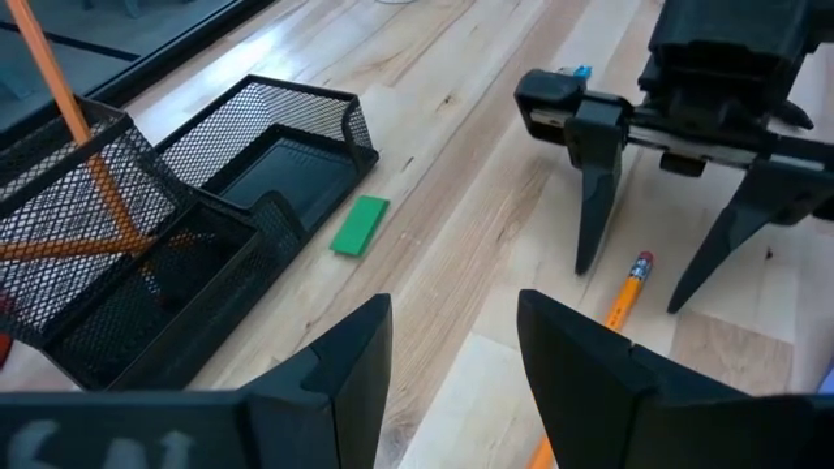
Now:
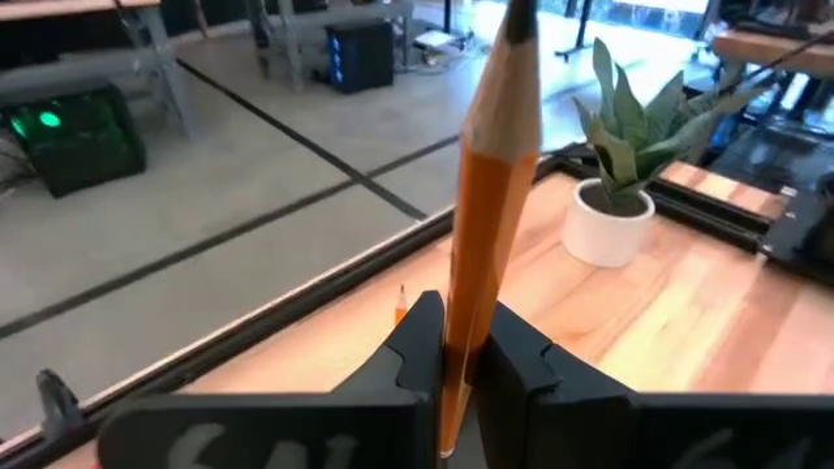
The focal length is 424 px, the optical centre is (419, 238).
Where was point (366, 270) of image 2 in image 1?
[136, 76]
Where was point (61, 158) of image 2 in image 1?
out of view
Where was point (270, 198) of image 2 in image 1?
hidden
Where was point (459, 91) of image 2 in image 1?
out of view
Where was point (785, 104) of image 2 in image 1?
out of view
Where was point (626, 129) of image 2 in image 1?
out of view
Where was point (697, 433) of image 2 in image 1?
on the gripper
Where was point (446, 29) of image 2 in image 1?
out of view
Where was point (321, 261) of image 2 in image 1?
hidden
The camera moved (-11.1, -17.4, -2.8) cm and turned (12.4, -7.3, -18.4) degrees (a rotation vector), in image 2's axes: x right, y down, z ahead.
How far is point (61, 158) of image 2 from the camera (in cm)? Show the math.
Match in image 1: out of view, so can't triangulate
Depth ≈ 211.4 cm
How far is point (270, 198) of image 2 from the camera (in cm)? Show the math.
Match in image 1: hidden, so can't triangulate
Depth ≈ 214.3 cm
